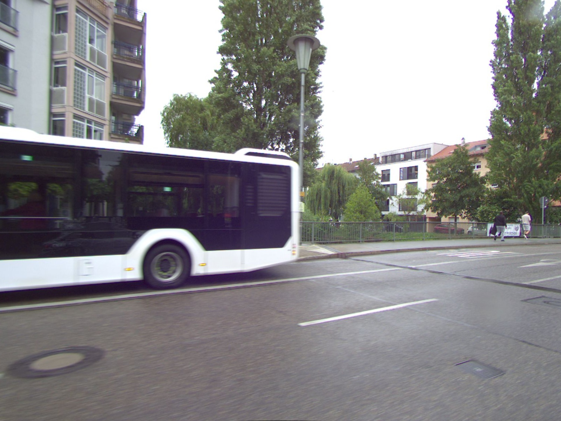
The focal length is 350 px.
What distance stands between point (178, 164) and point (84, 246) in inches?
94.6

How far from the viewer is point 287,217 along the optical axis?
8727mm

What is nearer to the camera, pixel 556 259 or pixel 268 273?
pixel 268 273

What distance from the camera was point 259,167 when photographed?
8416 mm

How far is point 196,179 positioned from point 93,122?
15.0m

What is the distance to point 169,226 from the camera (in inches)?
286

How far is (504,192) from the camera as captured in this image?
38.8m

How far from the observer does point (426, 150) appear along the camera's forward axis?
203ft

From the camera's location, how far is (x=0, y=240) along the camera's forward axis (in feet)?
19.5

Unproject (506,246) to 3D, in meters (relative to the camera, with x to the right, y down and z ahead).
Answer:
(10.00, 1.55, 15.21)

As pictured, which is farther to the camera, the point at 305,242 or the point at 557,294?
the point at 305,242

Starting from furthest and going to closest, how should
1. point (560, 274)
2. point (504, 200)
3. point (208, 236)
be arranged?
point (504, 200)
point (560, 274)
point (208, 236)

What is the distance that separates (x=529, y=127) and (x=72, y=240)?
137 ft

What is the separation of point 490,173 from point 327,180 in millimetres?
30360

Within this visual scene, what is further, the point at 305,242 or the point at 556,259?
the point at 556,259

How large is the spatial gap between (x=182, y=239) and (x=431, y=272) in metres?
6.23

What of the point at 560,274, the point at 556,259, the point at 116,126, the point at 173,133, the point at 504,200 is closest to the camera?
the point at 560,274

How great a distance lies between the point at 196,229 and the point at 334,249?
672 centimetres

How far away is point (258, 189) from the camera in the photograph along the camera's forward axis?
8.39m

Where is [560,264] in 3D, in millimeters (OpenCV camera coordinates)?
(8024, 1482, 9826)

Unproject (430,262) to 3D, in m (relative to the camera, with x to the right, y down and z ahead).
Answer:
(4.55, 1.52, 10.48)

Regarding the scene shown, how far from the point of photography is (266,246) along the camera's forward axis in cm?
834

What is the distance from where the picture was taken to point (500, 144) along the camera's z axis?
3730 cm
